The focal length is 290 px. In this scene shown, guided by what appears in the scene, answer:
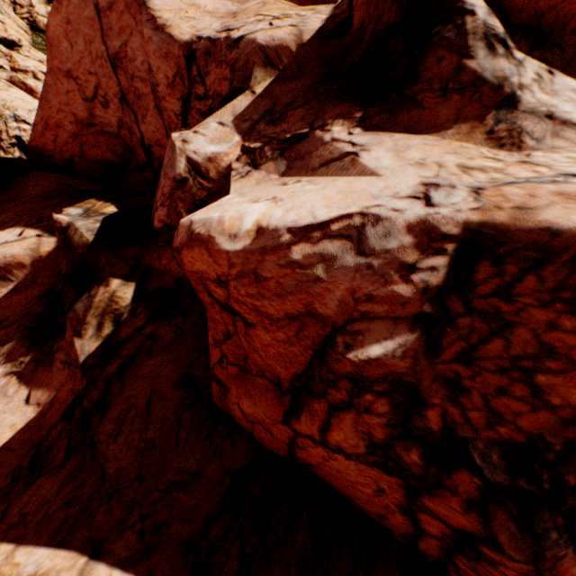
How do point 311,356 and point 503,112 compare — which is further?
point 503,112

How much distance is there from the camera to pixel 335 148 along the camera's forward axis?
937 cm

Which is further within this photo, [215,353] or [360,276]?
[215,353]

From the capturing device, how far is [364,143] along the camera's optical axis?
909cm

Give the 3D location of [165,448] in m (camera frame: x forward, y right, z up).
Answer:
(8.27, -3.53, -4.62)

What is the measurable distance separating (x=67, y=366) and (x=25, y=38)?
41.9 meters

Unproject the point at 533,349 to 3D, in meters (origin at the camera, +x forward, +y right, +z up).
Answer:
(4.59, 3.91, -0.98)

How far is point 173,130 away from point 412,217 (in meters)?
15.5

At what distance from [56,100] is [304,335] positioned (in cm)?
2463

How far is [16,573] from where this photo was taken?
6301 mm

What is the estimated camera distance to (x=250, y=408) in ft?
26.4

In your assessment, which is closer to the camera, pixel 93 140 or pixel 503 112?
pixel 503 112

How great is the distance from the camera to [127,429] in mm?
8578

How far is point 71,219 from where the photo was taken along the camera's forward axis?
1202cm

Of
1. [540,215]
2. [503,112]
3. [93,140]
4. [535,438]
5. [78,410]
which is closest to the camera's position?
[535,438]

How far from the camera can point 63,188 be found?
1736 centimetres

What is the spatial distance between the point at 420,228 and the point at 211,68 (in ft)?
44.3

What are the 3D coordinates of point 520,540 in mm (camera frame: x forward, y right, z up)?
(4500, 3635, -3945)

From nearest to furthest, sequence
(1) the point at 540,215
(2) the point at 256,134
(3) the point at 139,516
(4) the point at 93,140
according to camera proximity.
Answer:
(1) the point at 540,215 → (3) the point at 139,516 → (2) the point at 256,134 → (4) the point at 93,140

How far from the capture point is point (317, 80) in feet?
40.6

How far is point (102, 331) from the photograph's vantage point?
1009cm

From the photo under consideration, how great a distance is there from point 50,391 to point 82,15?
2120 cm

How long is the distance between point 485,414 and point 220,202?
8.13 meters
